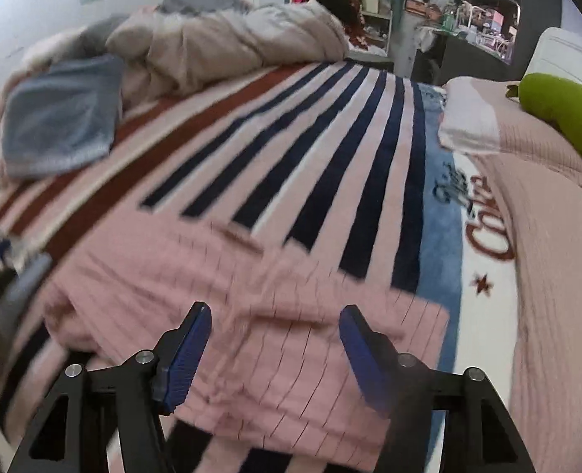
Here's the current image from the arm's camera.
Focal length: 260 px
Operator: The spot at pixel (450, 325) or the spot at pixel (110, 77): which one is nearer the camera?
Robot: It looks like the spot at pixel (450, 325) is nearer.
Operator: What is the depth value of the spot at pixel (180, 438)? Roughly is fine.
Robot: I'd say 15 centimeters.
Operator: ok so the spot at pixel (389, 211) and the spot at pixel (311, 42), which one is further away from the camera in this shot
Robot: The spot at pixel (311, 42) is further.
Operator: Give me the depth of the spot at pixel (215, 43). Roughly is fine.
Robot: 51 centimeters.
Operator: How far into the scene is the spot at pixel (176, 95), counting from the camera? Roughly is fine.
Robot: 55 centimeters or so.
